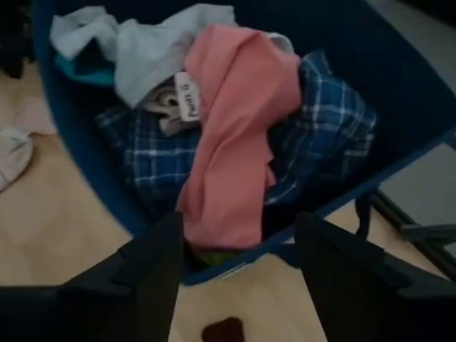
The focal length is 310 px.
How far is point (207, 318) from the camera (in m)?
0.423
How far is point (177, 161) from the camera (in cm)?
31.2
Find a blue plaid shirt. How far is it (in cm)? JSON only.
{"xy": [332, 123], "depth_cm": 29.8}
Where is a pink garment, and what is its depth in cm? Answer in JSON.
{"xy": [231, 142], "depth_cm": 27.9}
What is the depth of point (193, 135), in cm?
32.1
